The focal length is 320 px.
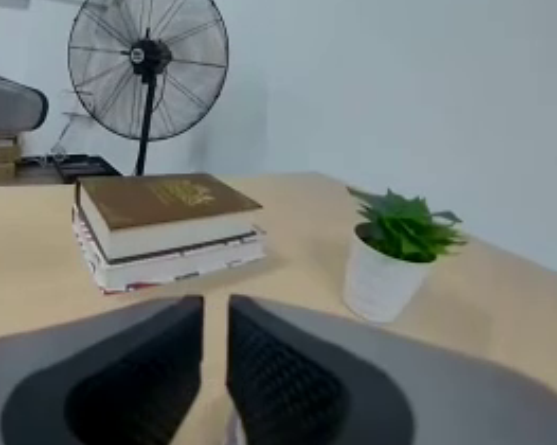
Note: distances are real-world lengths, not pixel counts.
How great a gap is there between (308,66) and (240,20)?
0.47m

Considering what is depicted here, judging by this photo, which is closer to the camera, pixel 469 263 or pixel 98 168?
pixel 469 263

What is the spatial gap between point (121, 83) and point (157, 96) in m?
0.17

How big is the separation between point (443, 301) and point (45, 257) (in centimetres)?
54.5

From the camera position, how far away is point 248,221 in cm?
45.2

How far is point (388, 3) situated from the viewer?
0.94 m

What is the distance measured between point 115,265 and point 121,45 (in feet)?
3.94

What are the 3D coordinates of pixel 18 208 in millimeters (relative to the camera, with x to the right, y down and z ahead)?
(-397, -2, 398)

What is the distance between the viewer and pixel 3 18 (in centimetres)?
144.3

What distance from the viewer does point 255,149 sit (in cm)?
144.6

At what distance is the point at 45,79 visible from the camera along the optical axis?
190.4cm

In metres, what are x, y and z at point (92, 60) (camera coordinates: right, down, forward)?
(-0.781, -0.665, 1.077)

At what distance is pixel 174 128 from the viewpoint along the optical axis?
1.31 metres

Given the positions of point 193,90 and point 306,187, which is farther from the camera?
point 193,90

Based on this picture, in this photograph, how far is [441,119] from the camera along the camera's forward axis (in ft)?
3.15

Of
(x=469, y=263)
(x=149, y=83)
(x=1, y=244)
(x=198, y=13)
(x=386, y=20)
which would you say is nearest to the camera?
(x=1, y=244)

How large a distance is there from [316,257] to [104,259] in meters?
0.32

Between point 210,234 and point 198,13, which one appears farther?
point 198,13

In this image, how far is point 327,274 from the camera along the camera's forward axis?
1.594ft

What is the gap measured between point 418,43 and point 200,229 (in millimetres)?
976

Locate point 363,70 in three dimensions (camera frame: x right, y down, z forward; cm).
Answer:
(32.3, -52.7, 106.8)

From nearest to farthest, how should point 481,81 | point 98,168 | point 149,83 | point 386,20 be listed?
point 481,81 < point 386,20 < point 149,83 < point 98,168

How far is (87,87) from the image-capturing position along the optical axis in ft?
3.69
